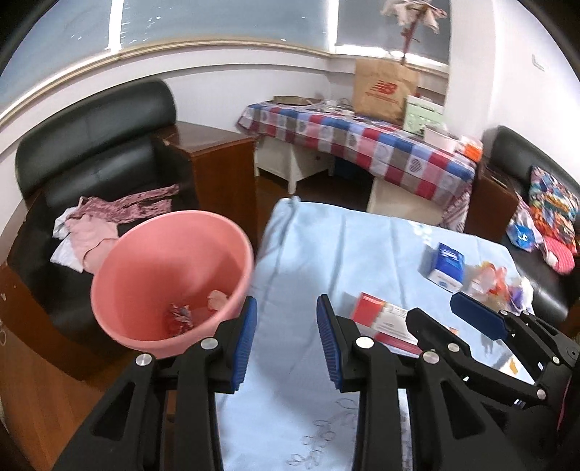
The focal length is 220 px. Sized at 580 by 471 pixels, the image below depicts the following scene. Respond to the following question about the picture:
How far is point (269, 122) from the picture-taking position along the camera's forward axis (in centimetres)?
116.4

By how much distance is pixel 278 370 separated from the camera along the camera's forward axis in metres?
0.192

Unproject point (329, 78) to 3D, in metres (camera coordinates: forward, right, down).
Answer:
(1.522, 0.358, -1.461)

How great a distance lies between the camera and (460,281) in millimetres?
253

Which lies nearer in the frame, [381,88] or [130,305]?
[130,305]

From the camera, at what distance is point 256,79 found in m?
1.135

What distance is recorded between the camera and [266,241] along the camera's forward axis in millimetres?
333

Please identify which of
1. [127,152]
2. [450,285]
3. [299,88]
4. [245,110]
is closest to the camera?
[450,285]

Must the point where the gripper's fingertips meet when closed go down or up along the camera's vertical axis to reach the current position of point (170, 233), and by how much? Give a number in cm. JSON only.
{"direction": "up", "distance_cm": 5.5}

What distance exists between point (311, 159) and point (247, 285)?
1.278m

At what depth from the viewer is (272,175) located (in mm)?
1581

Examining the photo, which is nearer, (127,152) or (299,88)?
(127,152)

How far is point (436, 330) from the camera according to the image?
0.102 metres

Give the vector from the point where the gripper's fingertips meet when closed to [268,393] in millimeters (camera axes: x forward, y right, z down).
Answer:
(43, -18, 102)

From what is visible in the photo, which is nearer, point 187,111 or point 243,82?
point 187,111

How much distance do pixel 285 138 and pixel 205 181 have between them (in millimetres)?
794

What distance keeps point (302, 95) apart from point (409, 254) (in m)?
1.660

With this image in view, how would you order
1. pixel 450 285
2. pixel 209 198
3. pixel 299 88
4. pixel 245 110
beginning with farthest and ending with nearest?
pixel 299 88
pixel 245 110
pixel 209 198
pixel 450 285

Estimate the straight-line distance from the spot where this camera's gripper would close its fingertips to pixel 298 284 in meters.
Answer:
0.142

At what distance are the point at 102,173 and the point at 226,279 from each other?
0.728 m

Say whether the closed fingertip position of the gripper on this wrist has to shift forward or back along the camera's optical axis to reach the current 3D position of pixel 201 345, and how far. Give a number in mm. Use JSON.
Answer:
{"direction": "back", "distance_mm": 56}

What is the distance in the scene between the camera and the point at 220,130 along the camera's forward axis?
2.032 feet

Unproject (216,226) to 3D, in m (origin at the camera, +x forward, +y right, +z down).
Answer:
(0.324, -0.109, -0.029)

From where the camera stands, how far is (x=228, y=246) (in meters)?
0.331

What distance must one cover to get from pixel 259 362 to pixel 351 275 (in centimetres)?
16.4

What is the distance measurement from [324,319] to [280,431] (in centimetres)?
13.9

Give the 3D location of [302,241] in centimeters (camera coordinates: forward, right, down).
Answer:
(32.2, 2.0, -0.7)
